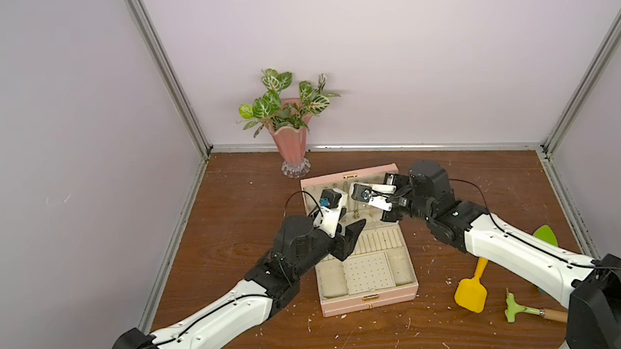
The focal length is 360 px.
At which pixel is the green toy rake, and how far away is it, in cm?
(512, 307), 88.8 cm
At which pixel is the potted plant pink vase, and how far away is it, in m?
(287, 120), 1.034 m
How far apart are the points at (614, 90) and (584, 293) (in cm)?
75.5
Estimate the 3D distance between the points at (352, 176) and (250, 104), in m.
0.325
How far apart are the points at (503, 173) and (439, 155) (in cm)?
21.2
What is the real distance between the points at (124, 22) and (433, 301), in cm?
101.6
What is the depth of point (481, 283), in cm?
92.6
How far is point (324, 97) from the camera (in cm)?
96.3
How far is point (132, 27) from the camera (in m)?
0.904
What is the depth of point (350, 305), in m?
0.836
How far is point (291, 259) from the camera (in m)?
0.629
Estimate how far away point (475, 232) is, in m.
0.582
